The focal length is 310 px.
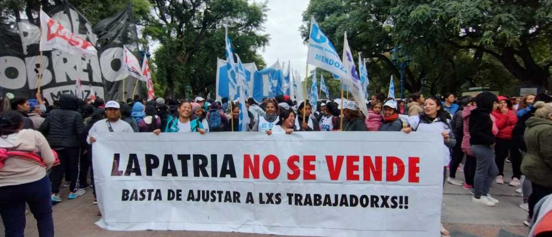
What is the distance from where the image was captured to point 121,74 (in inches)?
352

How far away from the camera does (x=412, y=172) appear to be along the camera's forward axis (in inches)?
136

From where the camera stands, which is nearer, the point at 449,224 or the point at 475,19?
the point at 449,224

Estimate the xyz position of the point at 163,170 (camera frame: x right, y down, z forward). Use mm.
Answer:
(-1407, 650, 3869)

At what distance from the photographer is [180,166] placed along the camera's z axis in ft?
12.6

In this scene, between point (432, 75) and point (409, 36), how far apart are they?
47.9 feet

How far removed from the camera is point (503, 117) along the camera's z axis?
583cm

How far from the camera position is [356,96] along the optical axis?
172 inches

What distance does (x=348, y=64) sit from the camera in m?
4.39

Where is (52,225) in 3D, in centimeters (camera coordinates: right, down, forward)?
(-229, 110, 316)

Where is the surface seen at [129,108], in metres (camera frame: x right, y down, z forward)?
(-2.50, -0.17, 5.28)

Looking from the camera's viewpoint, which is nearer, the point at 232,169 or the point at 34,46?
the point at 232,169

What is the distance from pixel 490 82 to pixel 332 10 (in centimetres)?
1794

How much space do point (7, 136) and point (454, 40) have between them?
24.2 m

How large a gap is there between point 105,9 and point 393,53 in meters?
17.0

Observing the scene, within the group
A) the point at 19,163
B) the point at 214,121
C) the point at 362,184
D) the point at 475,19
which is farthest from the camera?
the point at 475,19

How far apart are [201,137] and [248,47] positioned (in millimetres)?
25226

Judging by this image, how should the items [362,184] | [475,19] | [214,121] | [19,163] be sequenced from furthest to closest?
[475,19], [214,121], [362,184], [19,163]

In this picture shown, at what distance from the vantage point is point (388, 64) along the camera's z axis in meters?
28.0

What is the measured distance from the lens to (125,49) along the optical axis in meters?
8.29

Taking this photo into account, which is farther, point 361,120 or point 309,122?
point 309,122

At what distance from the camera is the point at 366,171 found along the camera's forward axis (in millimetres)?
3529

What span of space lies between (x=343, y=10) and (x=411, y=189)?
996 inches
